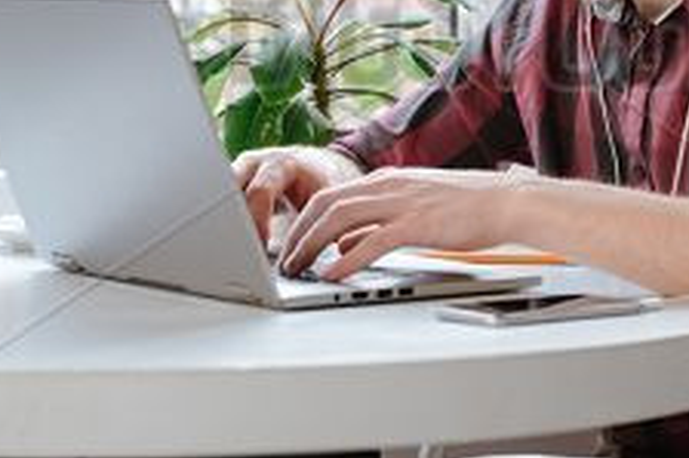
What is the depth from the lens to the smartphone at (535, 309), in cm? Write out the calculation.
Edge pixels: (438, 316), (657, 300)
True size across the line of sight ≈ 14.7 cm
Apparent size = √((657 - 438)² + (316 - 300)²) = 220 px
Focal length ≈ 3320 px
Distance = focal length × true size / apparent size = 3320 × 14.7 / 220 = 221.8 cm
